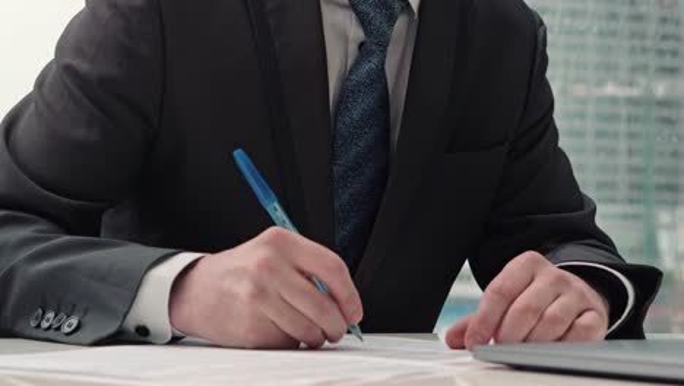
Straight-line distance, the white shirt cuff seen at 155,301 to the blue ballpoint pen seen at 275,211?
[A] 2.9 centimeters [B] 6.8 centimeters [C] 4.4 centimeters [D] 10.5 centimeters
D
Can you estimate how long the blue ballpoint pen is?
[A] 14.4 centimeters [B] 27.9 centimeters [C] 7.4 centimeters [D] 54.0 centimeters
A
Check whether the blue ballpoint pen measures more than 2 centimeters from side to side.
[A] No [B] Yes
A
